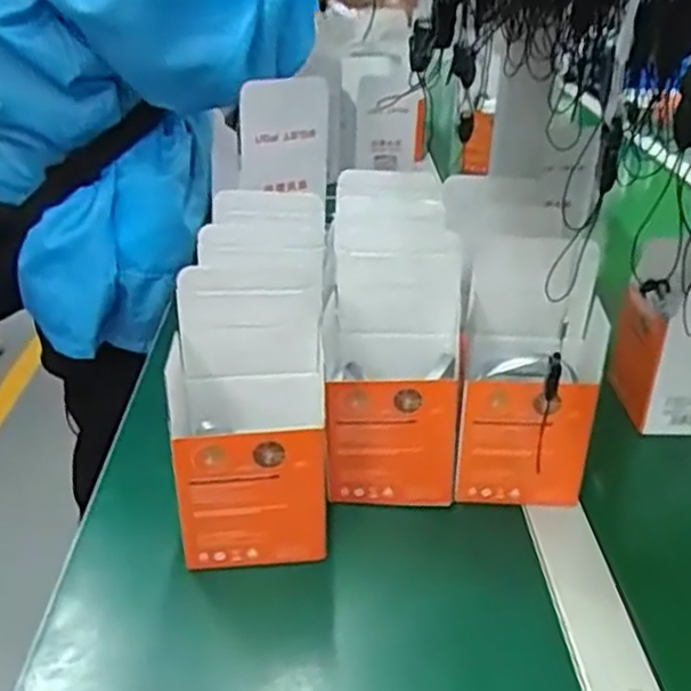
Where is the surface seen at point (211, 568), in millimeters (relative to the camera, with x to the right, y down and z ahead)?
(-84, 139, 486)

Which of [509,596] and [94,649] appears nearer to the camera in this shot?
[94,649]

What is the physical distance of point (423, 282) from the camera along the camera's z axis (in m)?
0.520

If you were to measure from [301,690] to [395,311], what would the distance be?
9.96 inches

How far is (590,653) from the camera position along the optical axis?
42.9cm

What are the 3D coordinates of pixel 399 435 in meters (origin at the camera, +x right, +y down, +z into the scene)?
(0.036, 0.059, 0.508)

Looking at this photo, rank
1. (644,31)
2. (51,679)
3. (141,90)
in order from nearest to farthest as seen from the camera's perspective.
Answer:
(644,31), (51,679), (141,90)

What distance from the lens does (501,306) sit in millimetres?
528

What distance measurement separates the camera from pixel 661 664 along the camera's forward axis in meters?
0.860

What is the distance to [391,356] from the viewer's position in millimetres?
548

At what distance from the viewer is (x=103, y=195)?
2.524ft

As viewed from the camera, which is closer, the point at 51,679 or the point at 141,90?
the point at 51,679

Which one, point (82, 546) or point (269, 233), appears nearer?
point (82, 546)

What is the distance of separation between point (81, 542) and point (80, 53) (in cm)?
40.6

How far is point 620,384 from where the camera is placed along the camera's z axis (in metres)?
0.642

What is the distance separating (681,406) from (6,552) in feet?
6.221

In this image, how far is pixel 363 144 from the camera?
42.01 inches

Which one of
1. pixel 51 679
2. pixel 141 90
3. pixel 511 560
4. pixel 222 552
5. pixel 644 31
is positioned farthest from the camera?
pixel 141 90

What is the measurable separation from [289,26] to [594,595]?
0.510 meters

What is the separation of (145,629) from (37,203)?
1.574ft

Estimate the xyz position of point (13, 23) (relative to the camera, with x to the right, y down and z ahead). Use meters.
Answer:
(-0.273, -0.265, 0.649)

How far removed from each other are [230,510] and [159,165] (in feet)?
1.436

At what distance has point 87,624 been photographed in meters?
0.455
